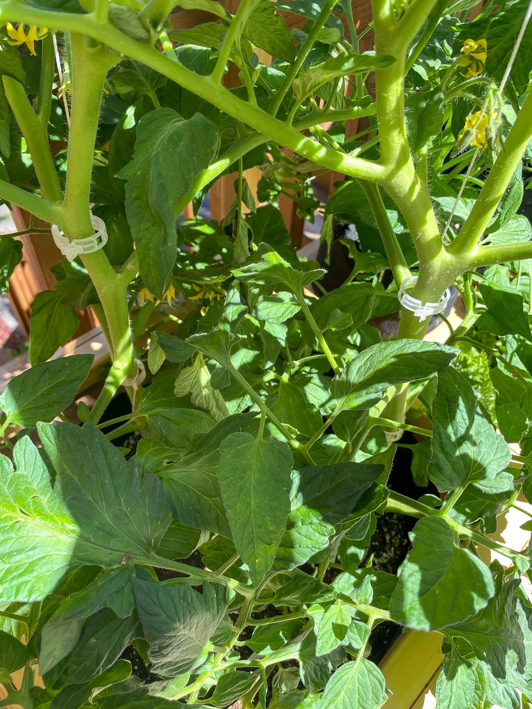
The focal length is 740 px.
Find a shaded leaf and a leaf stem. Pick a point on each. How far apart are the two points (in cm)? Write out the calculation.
Shaded leaf: at (255, 497), depth ≈ 33.6 cm
Leaf stem: at (386, 232), depth ≈ 45.2 cm
Gap across the image ≈ 16.1 cm
Depth gap = 45.2 − 33.6 = 11.6 cm
Total distance = √(gap across the image² + depth gap²) = √(16.1² + 11.6²) = 19.8 cm
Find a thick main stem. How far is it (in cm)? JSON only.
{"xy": [80, 208], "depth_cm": 37.6}
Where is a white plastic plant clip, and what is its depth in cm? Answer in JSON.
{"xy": [81, 243], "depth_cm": 38.5}
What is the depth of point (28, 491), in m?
0.332
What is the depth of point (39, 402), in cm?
40.2
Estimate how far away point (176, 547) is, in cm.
40.2
